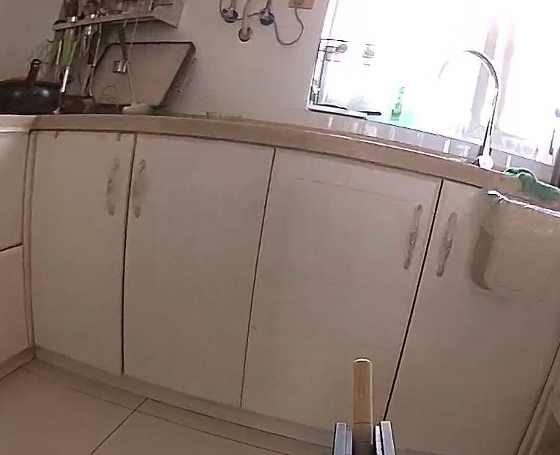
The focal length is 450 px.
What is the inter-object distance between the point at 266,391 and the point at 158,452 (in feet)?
1.064

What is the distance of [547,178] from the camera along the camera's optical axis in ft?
4.237

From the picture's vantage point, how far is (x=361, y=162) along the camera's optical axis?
37.87 inches

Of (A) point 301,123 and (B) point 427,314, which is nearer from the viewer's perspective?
(B) point 427,314

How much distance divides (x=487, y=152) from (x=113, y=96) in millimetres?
1278

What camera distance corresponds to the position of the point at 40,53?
155.7cm

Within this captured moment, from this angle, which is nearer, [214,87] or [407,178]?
[407,178]

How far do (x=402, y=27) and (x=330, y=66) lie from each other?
294 mm

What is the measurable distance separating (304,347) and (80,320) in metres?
0.671

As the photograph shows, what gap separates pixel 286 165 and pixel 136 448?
77.5 cm

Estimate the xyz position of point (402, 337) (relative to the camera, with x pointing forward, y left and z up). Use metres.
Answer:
(0.978, -0.279, -0.248)

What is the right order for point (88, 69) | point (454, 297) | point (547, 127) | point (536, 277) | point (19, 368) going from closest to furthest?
point (536, 277) → point (454, 297) → point (19, 368) → point (547, 127) → point (88, 69)

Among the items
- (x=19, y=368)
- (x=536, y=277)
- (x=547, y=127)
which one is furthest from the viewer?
(x=547, y=127)

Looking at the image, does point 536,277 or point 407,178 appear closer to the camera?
point 536,277

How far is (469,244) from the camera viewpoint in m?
0.913

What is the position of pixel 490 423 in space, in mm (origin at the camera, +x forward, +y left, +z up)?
(947, -514, -474)

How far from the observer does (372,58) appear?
149.1 centimetres

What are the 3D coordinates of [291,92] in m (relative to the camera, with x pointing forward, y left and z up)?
(1.522, -0.028, 0.470)

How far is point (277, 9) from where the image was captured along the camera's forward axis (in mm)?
1493

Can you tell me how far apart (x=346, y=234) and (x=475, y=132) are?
743 millimetres

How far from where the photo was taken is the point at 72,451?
943 millimetres

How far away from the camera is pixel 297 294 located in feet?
3.394

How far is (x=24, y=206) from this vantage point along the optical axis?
47.10 inches
